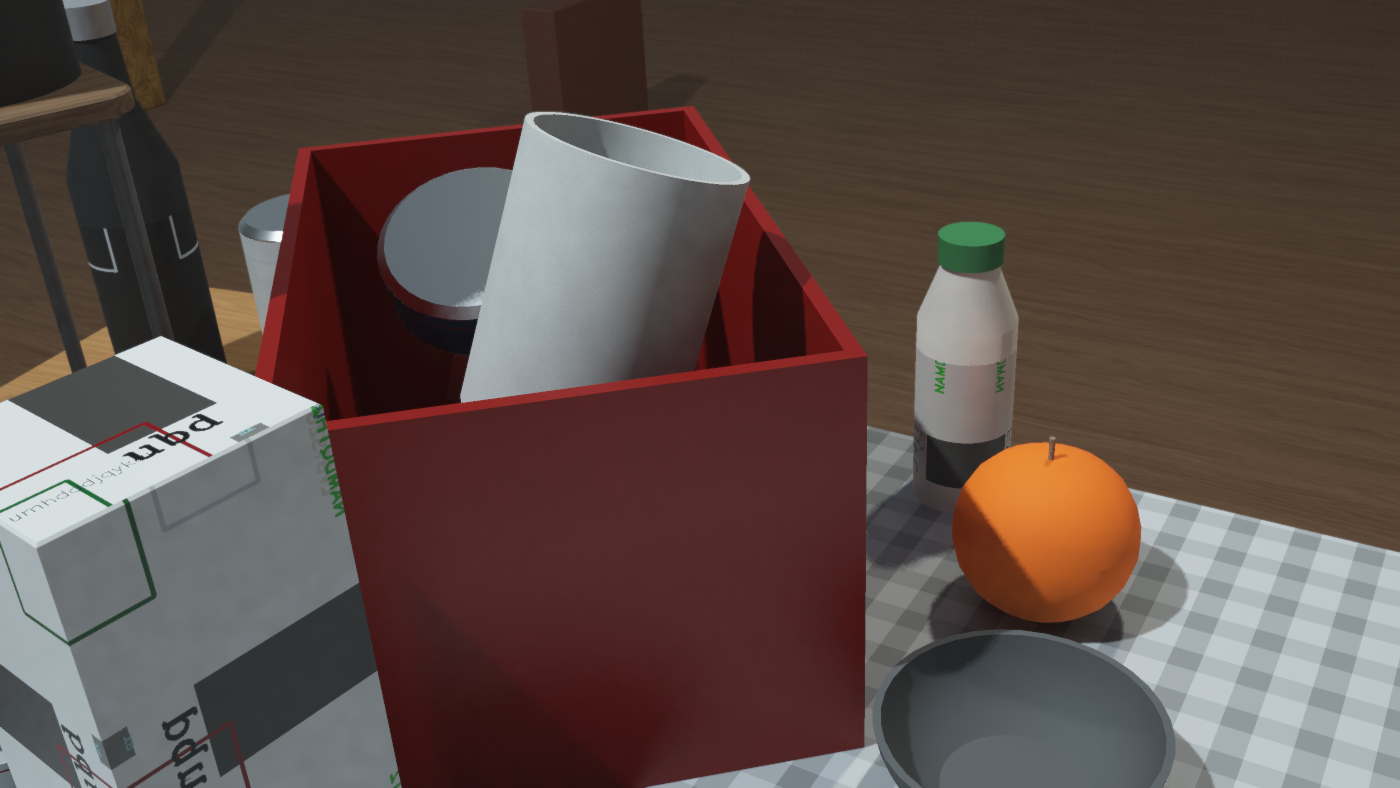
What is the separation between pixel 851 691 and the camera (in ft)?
1.699

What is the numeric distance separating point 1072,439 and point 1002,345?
4.624 ft

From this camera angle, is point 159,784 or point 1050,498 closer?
point 159,784

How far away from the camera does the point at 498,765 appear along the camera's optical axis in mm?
501

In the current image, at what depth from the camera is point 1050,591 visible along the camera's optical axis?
0.559 meters

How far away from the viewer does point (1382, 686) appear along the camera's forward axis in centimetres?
54.8

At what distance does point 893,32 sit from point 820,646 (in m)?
3.820

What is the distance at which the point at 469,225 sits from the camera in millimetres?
601

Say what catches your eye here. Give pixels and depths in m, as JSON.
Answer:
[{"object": "bottle", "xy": [963, 364], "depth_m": 0.632}]

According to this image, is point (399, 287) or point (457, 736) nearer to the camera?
point (457, 736)

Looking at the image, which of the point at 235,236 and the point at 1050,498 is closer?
the point at 1050,498

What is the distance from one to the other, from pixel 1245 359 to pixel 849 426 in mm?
1889

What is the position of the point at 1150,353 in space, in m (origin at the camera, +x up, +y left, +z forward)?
(0.065, -0.723, 2.203)

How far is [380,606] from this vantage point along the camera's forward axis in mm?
459

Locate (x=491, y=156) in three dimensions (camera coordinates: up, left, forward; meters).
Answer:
(0.121, 0.106, 0.697)

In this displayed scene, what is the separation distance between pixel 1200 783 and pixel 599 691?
22.4 cm

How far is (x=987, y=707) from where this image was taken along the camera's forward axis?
0.533 metres

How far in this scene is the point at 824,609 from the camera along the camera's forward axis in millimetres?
497
